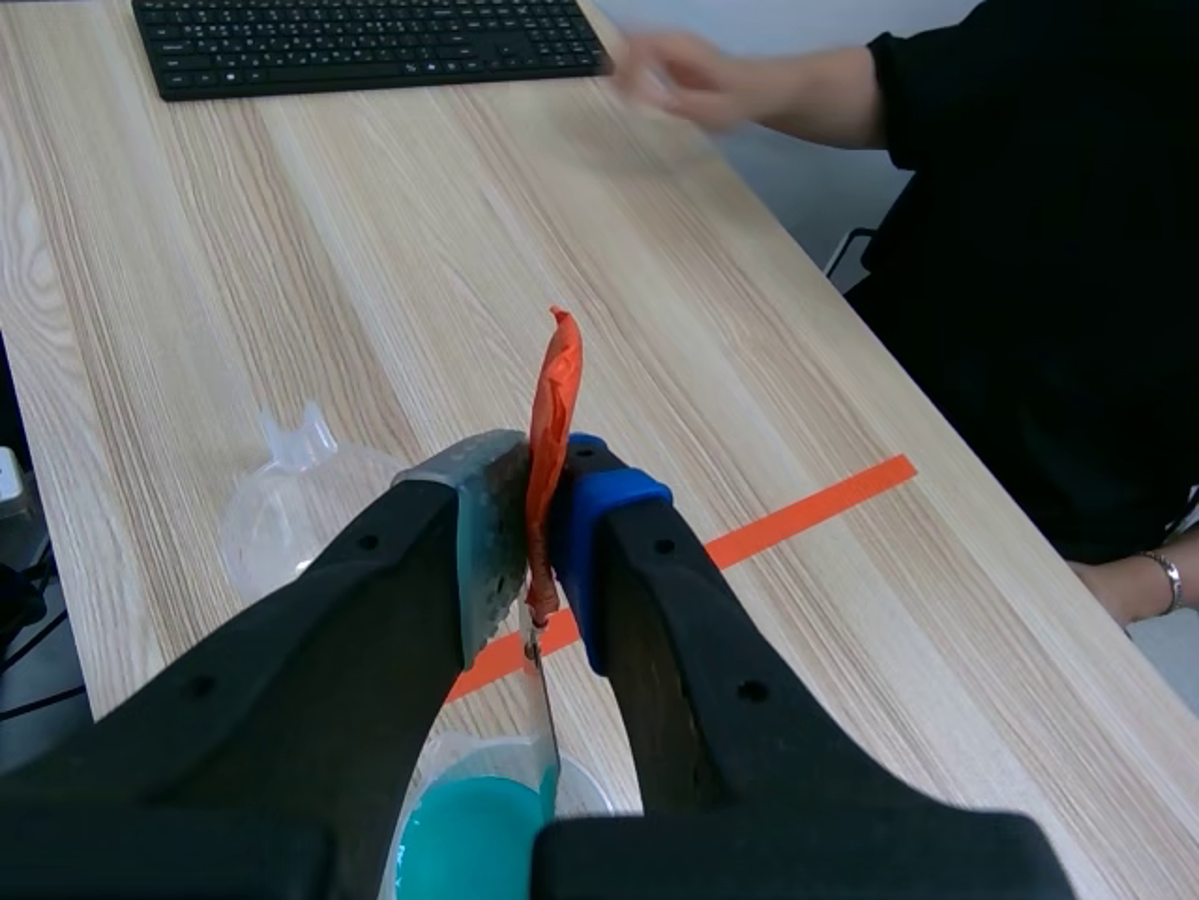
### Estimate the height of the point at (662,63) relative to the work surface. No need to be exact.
10 centimeters

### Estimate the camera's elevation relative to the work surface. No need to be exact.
41 centimeters

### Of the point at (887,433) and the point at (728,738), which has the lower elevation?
the point at (887,433)

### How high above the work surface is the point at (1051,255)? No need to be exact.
10 centimeters

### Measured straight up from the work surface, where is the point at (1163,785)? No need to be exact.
0 centimeters

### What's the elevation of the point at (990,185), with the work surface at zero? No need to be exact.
11 centimeters

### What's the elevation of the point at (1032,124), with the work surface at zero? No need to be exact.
16 centimeters

